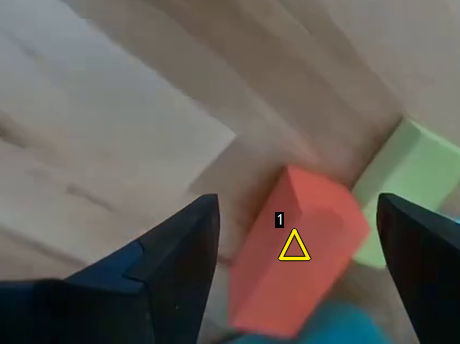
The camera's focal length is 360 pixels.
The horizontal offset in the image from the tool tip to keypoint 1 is 0.2 centimetres to the left.
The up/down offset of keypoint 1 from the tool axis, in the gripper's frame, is 2.0 centimetres down.
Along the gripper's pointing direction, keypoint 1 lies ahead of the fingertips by 1.0 centimetres.
